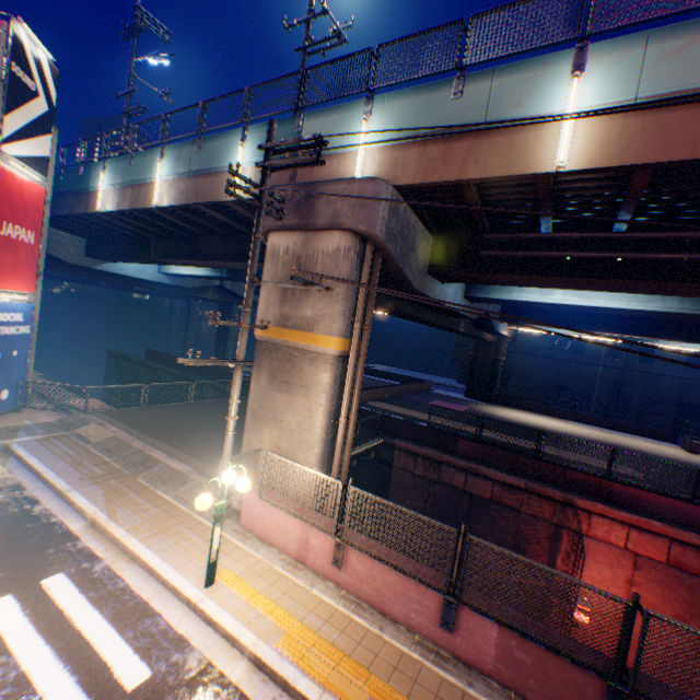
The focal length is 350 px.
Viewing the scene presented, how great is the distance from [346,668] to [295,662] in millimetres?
807

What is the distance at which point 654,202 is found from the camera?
331 inches

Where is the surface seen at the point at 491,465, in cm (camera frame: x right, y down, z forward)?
(642, 523, 1586)

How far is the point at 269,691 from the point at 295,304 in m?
8.00

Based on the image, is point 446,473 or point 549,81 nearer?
point 549,81

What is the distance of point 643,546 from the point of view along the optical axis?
12922mm

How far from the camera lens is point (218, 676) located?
536 centimetres

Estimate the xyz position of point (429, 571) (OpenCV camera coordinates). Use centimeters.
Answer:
(140, 390, 617)

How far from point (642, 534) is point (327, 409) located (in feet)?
42.7

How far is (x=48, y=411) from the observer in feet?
48.7

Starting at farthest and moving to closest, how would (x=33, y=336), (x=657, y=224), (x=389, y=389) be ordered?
(x=389, y=389) → (x=33, y=336) → (x=657, y=224)

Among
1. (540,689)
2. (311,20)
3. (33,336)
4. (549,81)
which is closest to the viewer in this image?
(540,689)

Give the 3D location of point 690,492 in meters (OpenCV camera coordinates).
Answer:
(12.19, 5.11, 12.52)

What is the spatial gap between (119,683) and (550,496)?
585 inches

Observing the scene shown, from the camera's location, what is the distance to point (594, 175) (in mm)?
7848

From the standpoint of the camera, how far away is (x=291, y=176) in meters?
11.2

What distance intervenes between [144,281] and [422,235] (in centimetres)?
2828

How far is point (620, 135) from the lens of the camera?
6.90 meters

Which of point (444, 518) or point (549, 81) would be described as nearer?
point (549, 81)

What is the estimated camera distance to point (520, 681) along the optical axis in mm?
5555

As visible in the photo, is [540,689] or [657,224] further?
[540,689]

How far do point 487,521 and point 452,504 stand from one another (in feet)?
5.27

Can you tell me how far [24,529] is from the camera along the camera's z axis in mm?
7879
